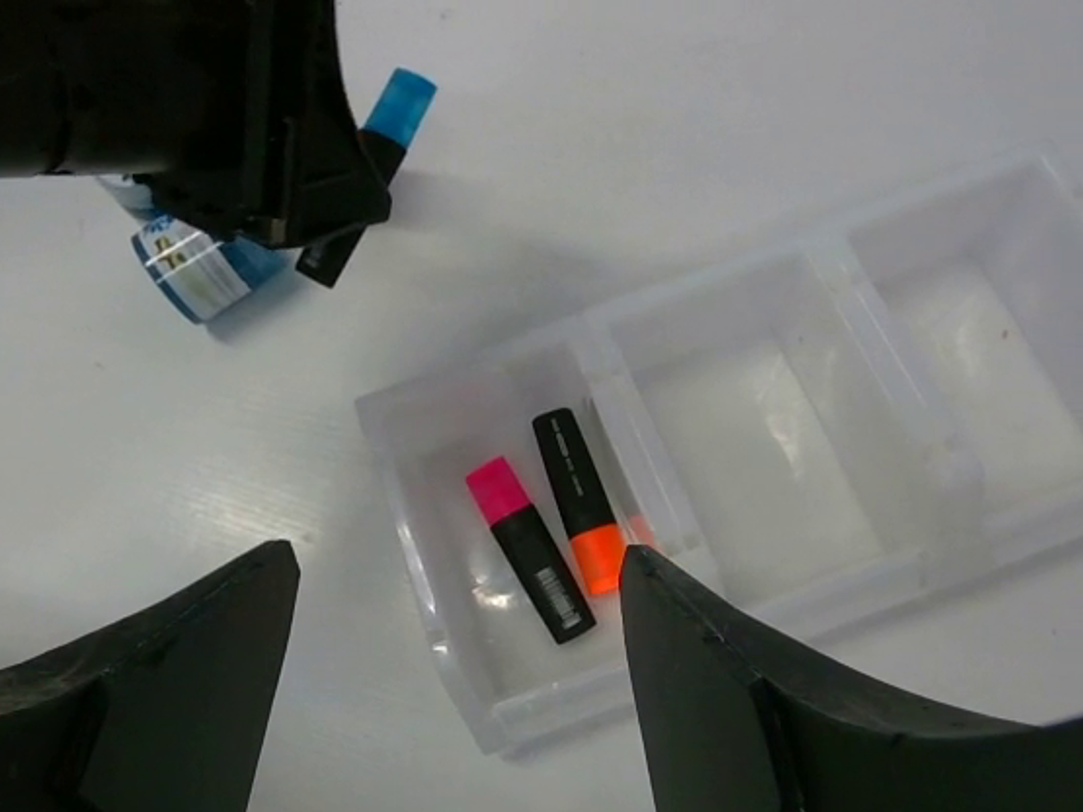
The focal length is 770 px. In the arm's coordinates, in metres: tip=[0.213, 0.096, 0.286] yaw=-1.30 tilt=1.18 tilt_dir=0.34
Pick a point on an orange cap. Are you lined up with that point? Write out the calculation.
Orange cap: pixel (598, 551)
Spot straight below the gripper: (558, 649)
Error right in the image ~ 0.023 m
Error up in the image ~ 0.049 m
Image right, in the arm's axes = (cos(yaw), sin(yaw)) = (cos(-1.30), sin(-1.30)) = (0.267, -0.964)
Image up, in the arm's axes = (-sin(yaw), cos(yaw)) = (0.964, 0.267)
Move = error right * image right + error up * image up = 0.023 * (0.267, -0.964) + 0.049 * (0.964, 0.267) = (0.053, -0.009) m
Goal = tip + move = (0.213, 0.096) + (0.053, -0.009) = (0.266, 0.087) m
Length of the move = sqrt(0.053**2 + (-0.009)**2) = 0.054 m
Lined up (within 0.02 m)? 0.054 >= 0.02, so no
